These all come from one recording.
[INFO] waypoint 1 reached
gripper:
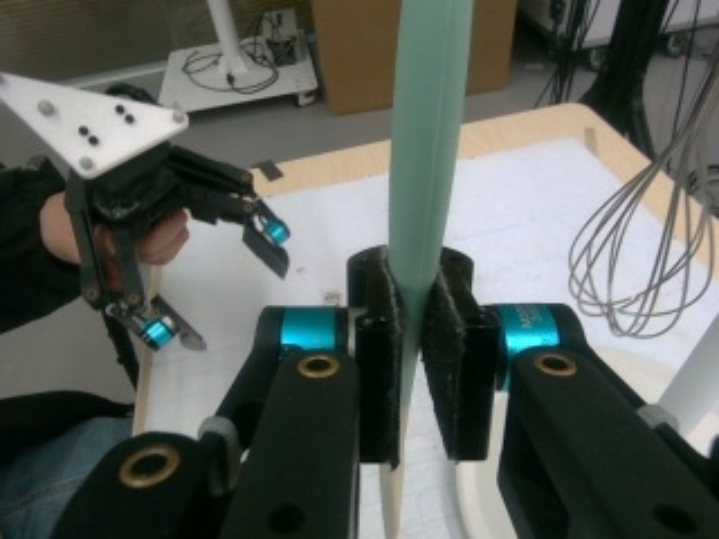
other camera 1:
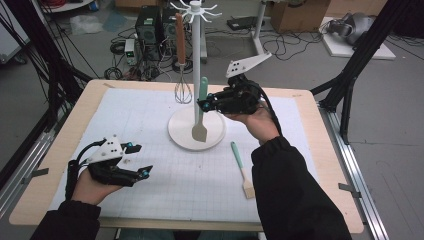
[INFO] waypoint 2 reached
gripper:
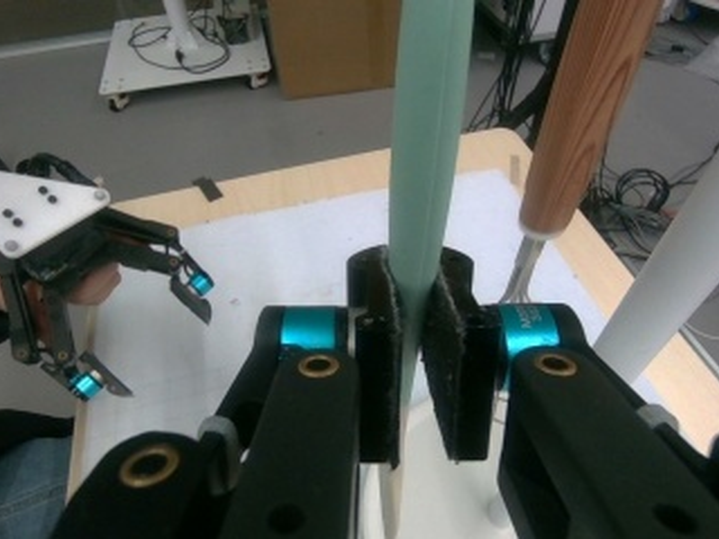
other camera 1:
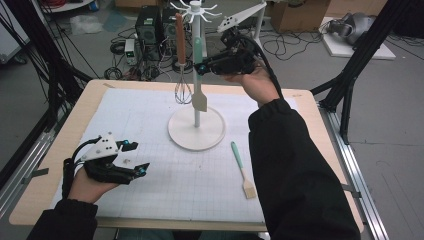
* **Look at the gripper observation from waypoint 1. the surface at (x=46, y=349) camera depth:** 1.319 m
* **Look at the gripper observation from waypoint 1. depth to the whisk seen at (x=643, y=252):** 0.462 m
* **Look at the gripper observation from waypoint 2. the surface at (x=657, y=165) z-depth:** 1.643 m
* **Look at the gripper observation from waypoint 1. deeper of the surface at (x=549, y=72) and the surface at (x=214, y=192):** The surface at (x=549, y=72)
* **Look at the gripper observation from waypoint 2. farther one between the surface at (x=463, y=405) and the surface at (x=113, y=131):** The surface at (x=113, y=131)
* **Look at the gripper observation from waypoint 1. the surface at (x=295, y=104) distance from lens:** 2.027 m
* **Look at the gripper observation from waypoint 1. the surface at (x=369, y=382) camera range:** 0.080 m
